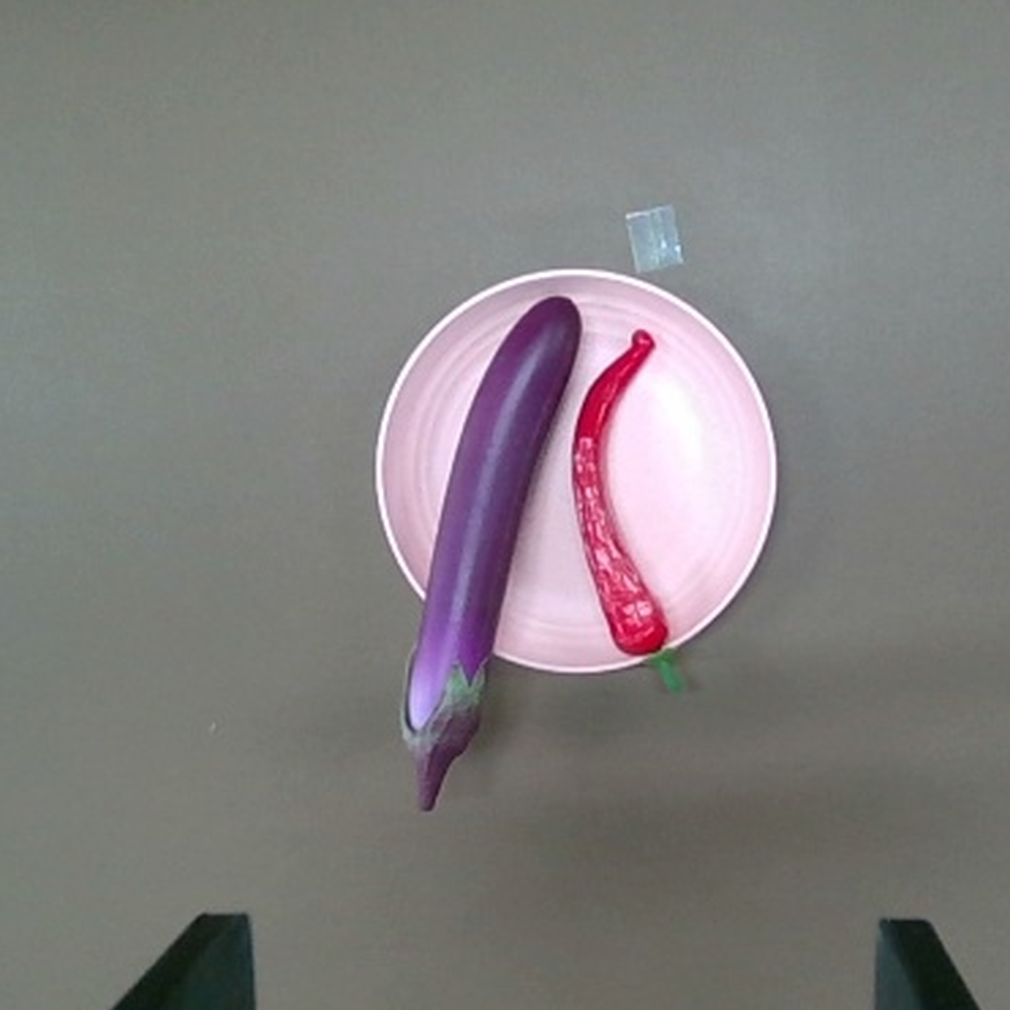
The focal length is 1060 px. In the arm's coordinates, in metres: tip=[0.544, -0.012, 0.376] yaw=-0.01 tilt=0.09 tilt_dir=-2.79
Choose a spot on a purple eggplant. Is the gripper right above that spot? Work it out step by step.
Purple eggplant: pixel (507, 423)
Spot straight below the gripper: (675, 578)
Error right in the image ≈ -0.077 m
Error up in the image ≈ 0.079 m
Image right, in the arm's axes = (cos(yaw), sin(yaw)) = (cos(-0.01), sin(-0.01)) = (1.000, -0.010)
Image up, in the arm's axes = (-sin(yaw), cos(yaw)) = (0.010, 1.000)
Move = error right × image right + error up × image up = -0.077 × (1.000, -0.010) + 0.079 × (0.010, 1.000) = (-0.076, 0.080) m
Target = tip + move = (0.544, -0.012) + (-0.076, 0.080) = (0.468, 0.068) m
Distance to move = √((-0.076)² + 0.080²) = 0.110 m
Lined up (within 0.02 m)? 0.110 ≥ 0.02, so no
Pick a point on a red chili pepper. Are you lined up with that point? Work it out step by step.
Red chili pepper: pixel (630, 605)
Spot straight below the gripper: (675, 578)
Error right in the image ≈ -0.021 m
Error up in the image ≈ -0.009 m
Image right, in the arm's axes = (cos(yaw), sin(yaw)) = (cos(-0.01), sin(-0.01)) = (1.000, -0.010)
Image up, in the arm's axes = (-sin(yaw), cos(yaw)) = (0.010, 1.000)
Move = error right × image right + error up × image up = -0.021 × (1.000, -0.010) + (-0.009) × (0.010, 1.000) = (-0.021, -0.009) m
Target = tip + move = (0.544, -0.012) + (-0.021, -0.009) = (0.523, -0.021) m
Distance to move = √((-0.021)² + (-0.009)²) = 0.023 m
Lined up (within 0.02 m)? 0.023 ≥ 0.02, so no
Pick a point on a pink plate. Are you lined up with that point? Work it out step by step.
Pink plate: pixel (690, 434)
Spot straight below the gripper: (675, 578)
Error right in the image ≈ 0.008 m
Error up in the image ≈ 0.072 m
Image right, in the arm's axes = (cos(yaw), sin(yaw)) = (cos(-0.01), sin(-0.01)) = (1.000, -0.010)
Image up, in the arm's axes = (-sin(yaw), cos(yaw)) = (0.010, 1.000)
Move = error right × image right + error up × image up = 0.008 × (1.000, -0.010) + 0.072 × (0.010, 1.000) = (0.009, 0.072) m
Target = tip + move = (0.544, -0.012) + (0.009, 0.072) = (0.553, 0.060) m
Distance to move = √(0.009² + 0.072²) = 0.073 m
Lined up (within 0.02 m)? 0.073 ≥ 0.02, so no
